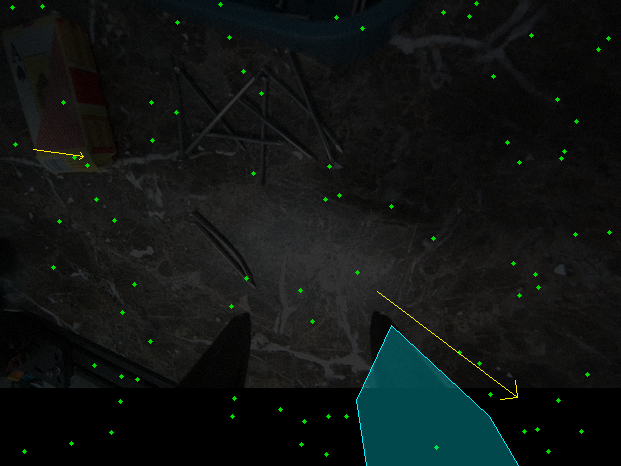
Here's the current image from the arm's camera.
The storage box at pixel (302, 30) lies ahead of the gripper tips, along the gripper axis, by 3.3 cm.
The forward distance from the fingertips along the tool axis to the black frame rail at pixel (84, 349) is 9.8 cm.
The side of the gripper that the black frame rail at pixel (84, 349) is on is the left.
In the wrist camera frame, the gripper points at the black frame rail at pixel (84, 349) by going down.
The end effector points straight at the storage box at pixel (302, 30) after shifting 0.3 cm to the left and 10.4 cm up.
